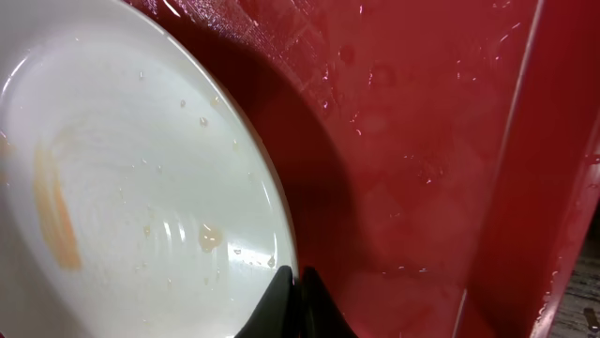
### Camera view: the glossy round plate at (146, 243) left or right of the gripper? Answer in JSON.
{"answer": "left"}

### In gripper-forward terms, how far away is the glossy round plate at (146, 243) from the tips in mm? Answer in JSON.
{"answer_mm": 29}

